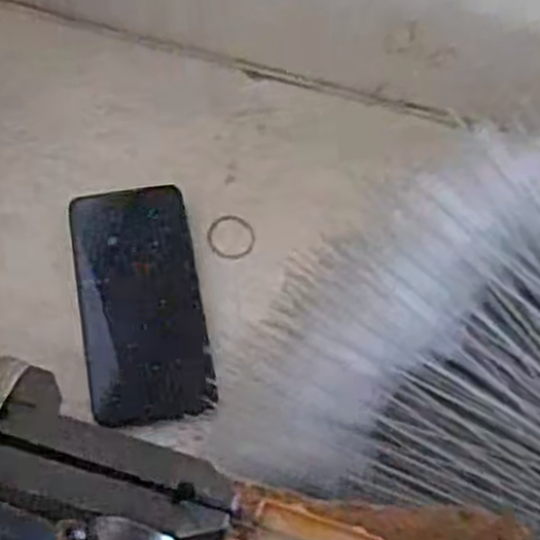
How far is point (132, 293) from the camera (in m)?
0.52
